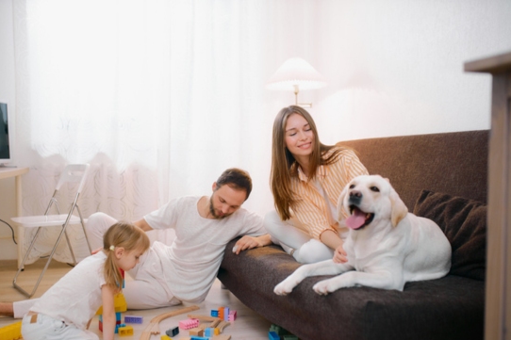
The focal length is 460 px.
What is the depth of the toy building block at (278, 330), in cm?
196.2
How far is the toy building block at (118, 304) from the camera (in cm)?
224.2
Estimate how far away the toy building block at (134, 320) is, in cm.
216.0
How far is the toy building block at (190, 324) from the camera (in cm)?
208.0
